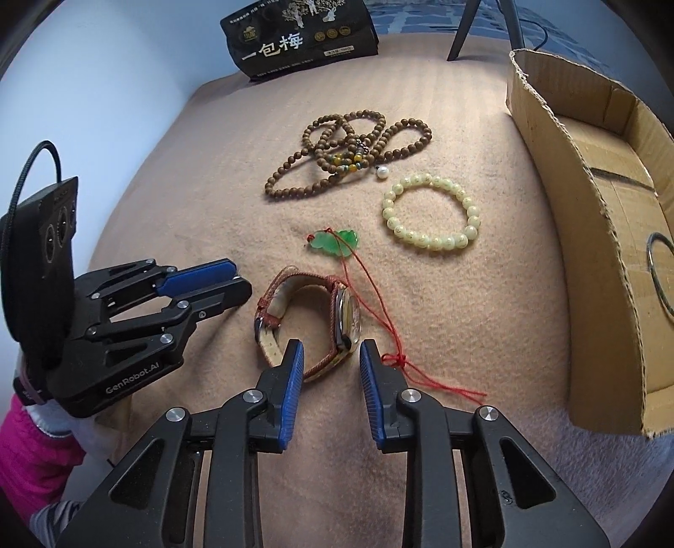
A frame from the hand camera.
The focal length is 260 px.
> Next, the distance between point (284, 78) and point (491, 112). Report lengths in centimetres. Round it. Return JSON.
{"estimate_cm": 32}
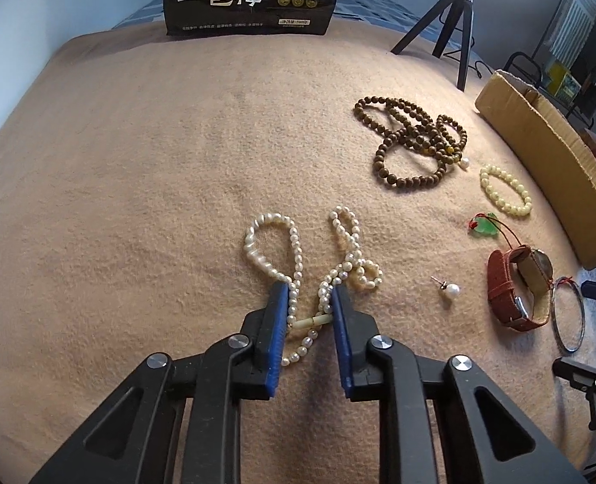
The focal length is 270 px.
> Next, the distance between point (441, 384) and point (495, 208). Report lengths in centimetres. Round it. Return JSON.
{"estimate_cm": 17}
